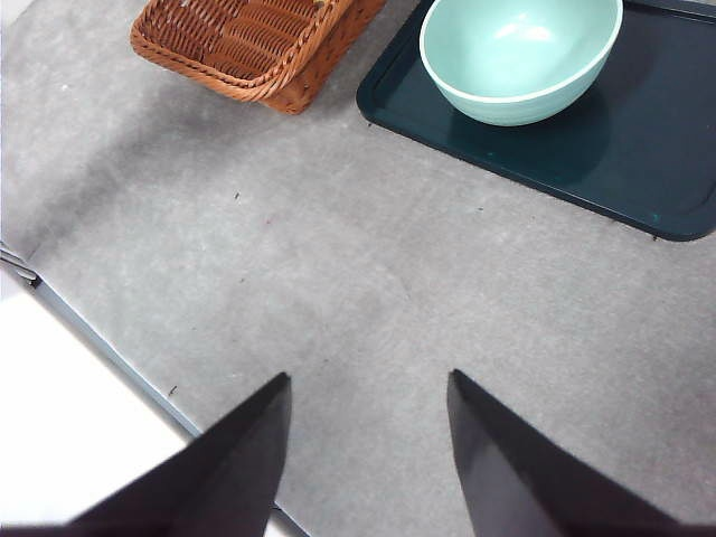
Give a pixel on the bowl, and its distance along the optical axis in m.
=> 520,57, 0.366 m
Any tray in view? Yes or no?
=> yes
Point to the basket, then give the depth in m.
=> 252,46, 0.466 m
